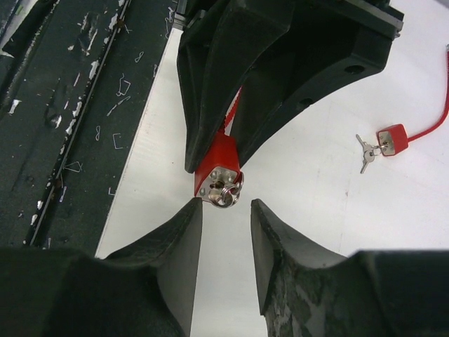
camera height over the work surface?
22.7 centimetres
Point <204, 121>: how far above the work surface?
9.2 centimetres
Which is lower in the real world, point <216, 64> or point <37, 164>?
point <37, 164>
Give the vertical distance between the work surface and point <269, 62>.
10.1 centimetres
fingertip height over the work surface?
9.0 centimetres
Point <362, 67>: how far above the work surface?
15.4 centimetres
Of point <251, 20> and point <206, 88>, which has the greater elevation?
point <251, 20>
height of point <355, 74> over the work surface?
15.0 centimetres
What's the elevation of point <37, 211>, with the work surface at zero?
0.0 centimetres
